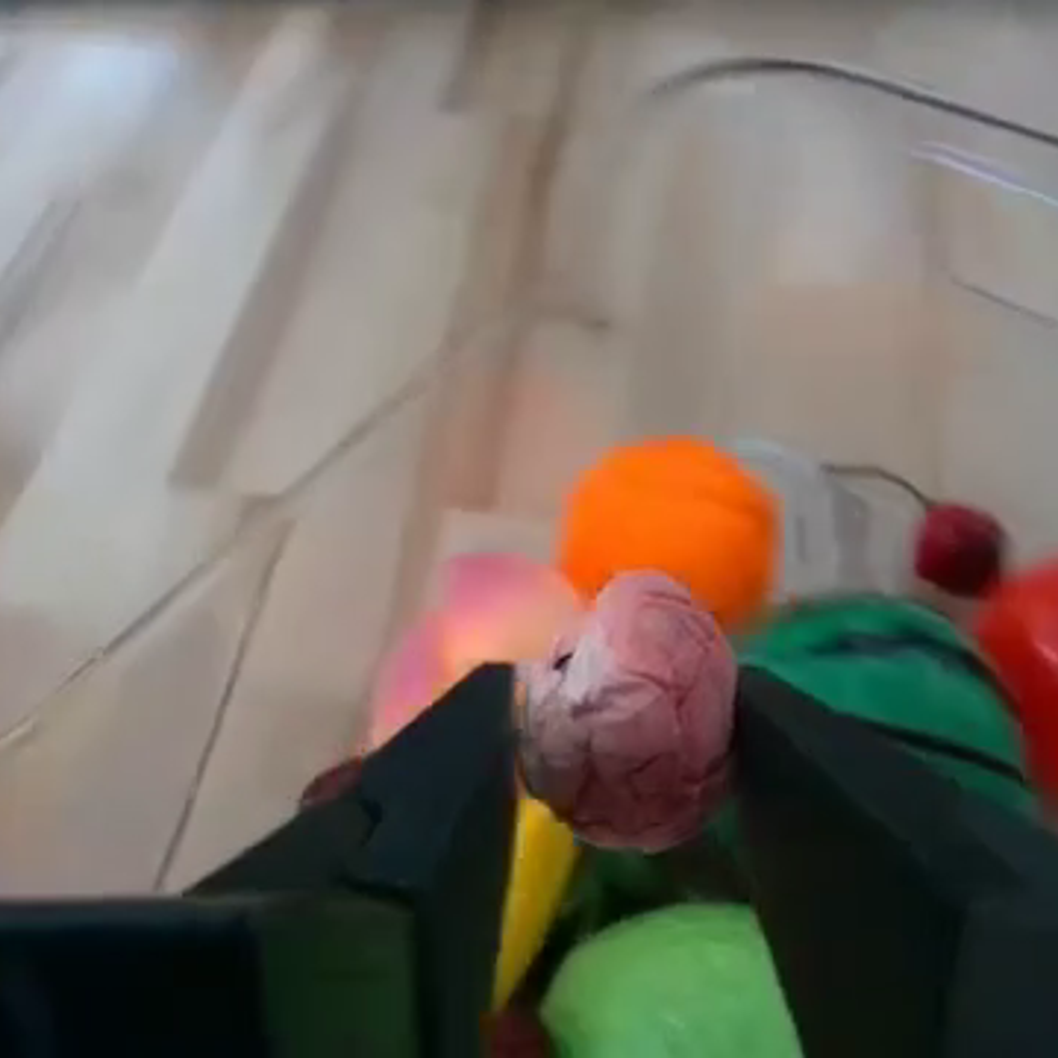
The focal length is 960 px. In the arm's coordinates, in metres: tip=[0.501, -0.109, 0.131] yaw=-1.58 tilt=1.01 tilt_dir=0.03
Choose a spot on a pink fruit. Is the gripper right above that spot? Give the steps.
Pink fruit: at (627, 703)
Going straight down, the gripper lands at: (621, 704)
Error right in the image ≈ 0.000 m
Error up in the image ≈ -0.008 m
Image right, in the arm's axes = (cos(yaw), sin(yaw)) = (cos(-1.58), sin(-1.58)) = (-0.009, -1.000)
Image up, in the arm's axes = (-sin(yaw), cos(yaw)) = (1.000, -0.009)
Move = error right * image right + error up * image up = 0.000 * (-0.009, -1.000) + (-0.008) * (1.000, -0.009) = (-0.008, 0.000) m
Target = tip + move = (0.501, -0.109) + (-0.008, 0.000) = (0.493, -0.109) m
Length of the move = sqrt((-0.008)^2 + 0.000^2) = 0.008 m
Lined up (within 0.02 m)? 0.008 < 0.02, so yes
